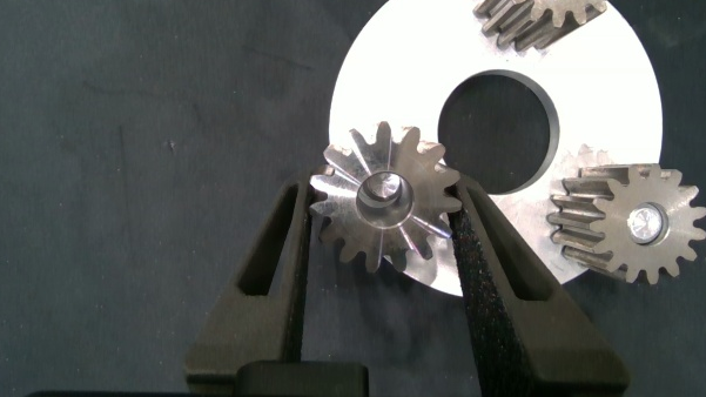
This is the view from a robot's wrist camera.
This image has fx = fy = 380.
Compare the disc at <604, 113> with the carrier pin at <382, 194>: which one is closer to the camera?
the carrier pin
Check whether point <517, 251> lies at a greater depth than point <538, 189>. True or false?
false
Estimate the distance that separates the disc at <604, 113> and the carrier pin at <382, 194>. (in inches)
4.4 inches
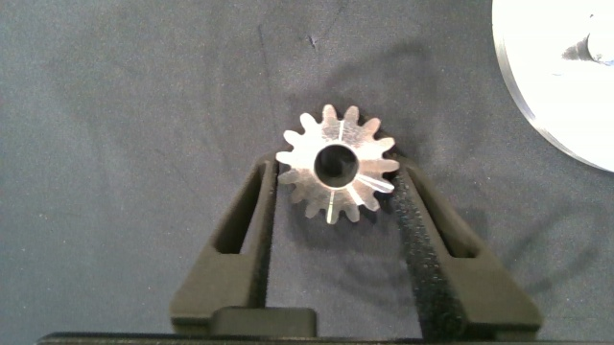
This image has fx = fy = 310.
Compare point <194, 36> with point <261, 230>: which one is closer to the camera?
point <261, 230>
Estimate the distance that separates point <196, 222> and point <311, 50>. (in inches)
3.6 inches
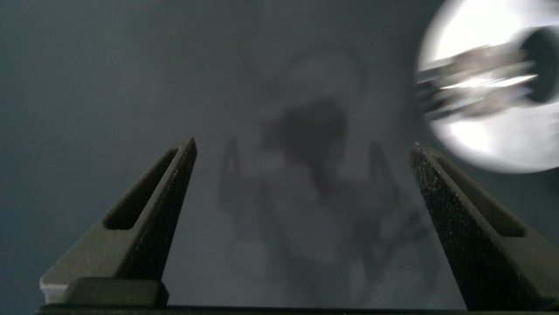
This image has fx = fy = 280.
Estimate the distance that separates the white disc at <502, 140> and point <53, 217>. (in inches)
13.1 inches
